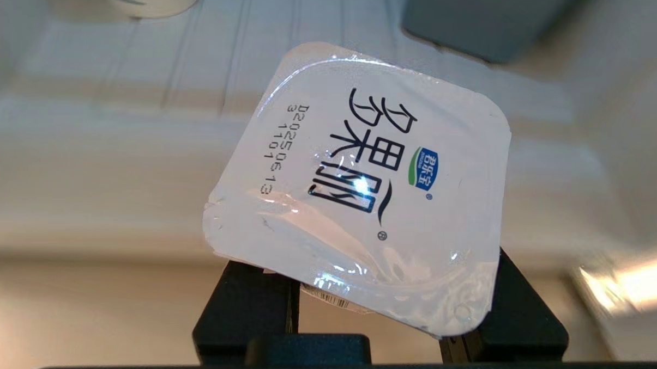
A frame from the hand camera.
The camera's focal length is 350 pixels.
[request] Figure out whether the spot at 478,60 or the spot at 642,175 is nearer the camera.
[reply] spot at 642,175
[request] Is it the case that the spot at 120,354 is closer to the camera than the spot at 569,307?
[reply] yep
[request] What is the true 3D distance from the spot at 569,307 to the spot at 642,175 (meters)? Number only.
[reply] 0.090
[request] What's the depth of the spot at 39,264 in this frame (meters)? Number only.
[reply] 0.184
